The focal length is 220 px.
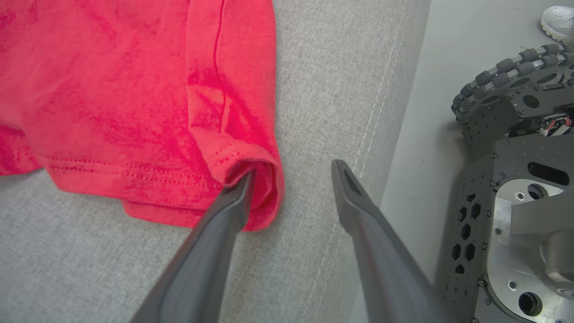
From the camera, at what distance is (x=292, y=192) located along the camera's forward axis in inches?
5.22

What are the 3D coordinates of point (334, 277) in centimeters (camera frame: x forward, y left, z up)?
(12.4, -2.8, -7.1)

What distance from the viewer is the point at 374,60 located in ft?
0.574

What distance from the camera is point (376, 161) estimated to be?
0.152 metres

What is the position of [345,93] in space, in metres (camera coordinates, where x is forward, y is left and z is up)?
(0.161, -0.044, 0.045)

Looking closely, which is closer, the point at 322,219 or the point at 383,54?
the point at 322,219

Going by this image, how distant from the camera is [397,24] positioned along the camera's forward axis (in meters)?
0.195

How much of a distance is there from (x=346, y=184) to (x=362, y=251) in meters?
0.027

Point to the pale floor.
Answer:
(430,89)

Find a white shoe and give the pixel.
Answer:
(558,20)

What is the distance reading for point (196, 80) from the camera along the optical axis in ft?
0.434

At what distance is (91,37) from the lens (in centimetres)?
13.8

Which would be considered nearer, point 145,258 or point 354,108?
point 145,258

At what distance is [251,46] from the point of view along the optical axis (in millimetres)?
140

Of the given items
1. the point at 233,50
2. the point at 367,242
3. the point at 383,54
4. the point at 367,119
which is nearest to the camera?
the point at 367,242

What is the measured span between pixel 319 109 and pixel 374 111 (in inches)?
1.70

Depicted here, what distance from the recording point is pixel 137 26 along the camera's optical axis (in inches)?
5.66

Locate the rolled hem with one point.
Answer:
(267, 200)

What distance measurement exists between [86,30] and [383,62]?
0.217 meters

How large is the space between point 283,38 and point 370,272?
0.163 m
